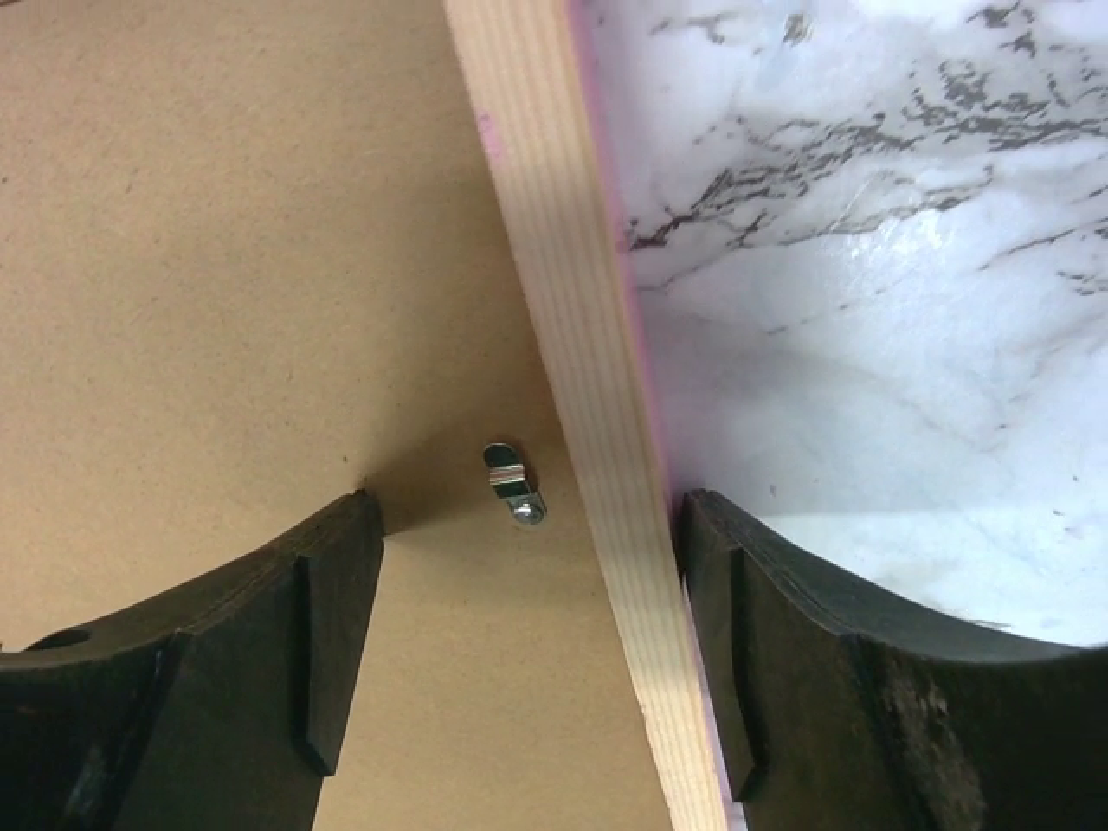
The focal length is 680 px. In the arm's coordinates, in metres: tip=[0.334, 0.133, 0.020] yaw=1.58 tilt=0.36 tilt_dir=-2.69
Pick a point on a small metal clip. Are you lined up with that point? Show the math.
Small metal clip: pixel (509, 480)
Going straight down, the gripper lands at: (530, 509)
Gap right in the picture ≈ -0.004 m
Gap up in the picture ≈ 0.008 m
Picture right, in the arm's axes = (cos(yaw), sin(yaw)) = (cos(1.58), sin(1.58)) = (-0.009, 1.000)
Picture up, in the arm's axes = (-sin(yaw), cos(yaw)) = (-1.000, -0.009)
Move = gap right × picture right + gap up × picture up = -0.004 × (-0.009, 1.000) + 0.008 × (-1.000, -0.009) = (-0.008, -0.004) m
Goal = tip + move = (0.334, 0.133) + (-0.008, -0.004) = (0.326, 0.129) m
Distance to move = √((-0.008)² + (-0.004)²) = 0.009 m
Lined up (within 0.02 m)? 0.009 < 0.02, so yes
